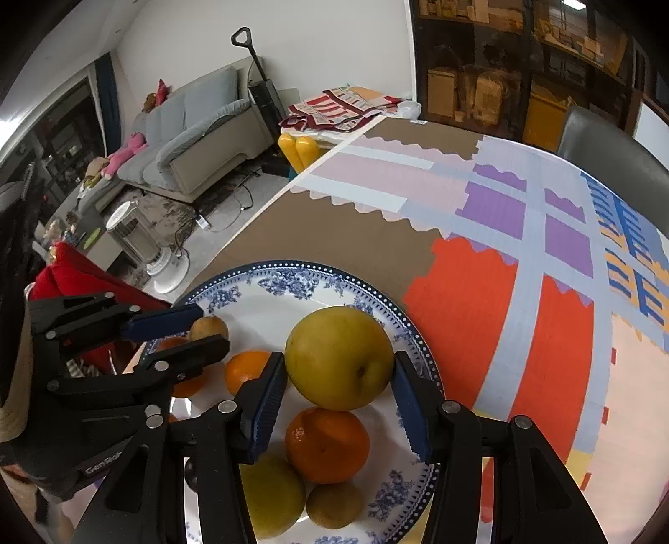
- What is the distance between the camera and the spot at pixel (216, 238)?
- Close to 1.396 m.
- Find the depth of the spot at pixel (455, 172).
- It's roughly 0.248 m from the lens.
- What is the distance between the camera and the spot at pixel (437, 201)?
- Close to 0.223 m.
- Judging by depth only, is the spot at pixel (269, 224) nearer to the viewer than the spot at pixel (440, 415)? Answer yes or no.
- no
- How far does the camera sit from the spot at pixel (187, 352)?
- Estimated at 0.115 m.
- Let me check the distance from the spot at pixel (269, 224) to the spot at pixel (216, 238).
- Just about 1.355 m.
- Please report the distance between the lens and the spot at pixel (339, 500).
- Looks like 0.089 m.
